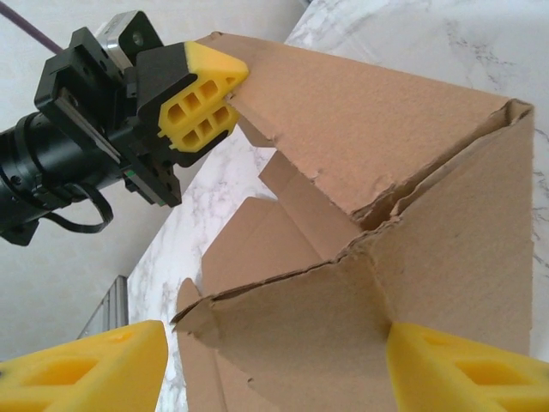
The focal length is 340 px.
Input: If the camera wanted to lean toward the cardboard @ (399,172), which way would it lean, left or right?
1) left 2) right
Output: 2
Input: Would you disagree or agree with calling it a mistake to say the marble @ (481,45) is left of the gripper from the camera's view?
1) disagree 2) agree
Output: 2
